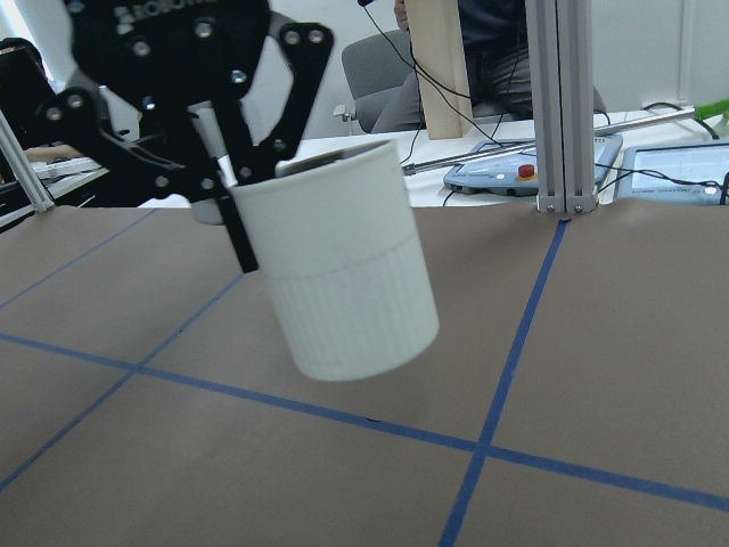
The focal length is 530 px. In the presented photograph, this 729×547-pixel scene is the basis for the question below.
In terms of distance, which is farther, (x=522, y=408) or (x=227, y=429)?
(x=227, y=429)

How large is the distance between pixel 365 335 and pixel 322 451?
250 millimetres

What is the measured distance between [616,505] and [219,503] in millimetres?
284

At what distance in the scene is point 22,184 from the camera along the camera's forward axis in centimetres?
115.0

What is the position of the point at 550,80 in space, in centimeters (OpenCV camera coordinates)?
(20.4, -21.1, 58.1)

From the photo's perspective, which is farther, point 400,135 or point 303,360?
point 400,135

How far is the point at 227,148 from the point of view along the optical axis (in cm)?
20.3

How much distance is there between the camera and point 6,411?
579 mm

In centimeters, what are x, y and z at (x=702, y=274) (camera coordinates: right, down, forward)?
(32.3, 0.2, 50.5)

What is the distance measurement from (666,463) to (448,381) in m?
0.173

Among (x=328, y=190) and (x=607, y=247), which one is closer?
(x=328, y=190)

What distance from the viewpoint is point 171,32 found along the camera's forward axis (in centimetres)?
18.9

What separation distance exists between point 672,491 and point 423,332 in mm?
234

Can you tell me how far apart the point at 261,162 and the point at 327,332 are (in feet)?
0.236

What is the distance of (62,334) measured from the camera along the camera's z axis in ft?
2.320

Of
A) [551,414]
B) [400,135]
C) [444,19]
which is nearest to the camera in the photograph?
[551,414]

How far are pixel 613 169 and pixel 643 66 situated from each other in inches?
63.39

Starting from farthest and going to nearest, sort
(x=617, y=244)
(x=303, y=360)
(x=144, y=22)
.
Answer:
(x=617, y=244) → (x=303, y=360) → (x=144, y=22)

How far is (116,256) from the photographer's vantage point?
902mm

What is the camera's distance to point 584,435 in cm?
38.2

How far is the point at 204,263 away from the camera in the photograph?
31.29 inches

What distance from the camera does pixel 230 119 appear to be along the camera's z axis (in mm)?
200

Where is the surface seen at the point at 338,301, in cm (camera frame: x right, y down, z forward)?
(-1.1, 1.2, 20.5)
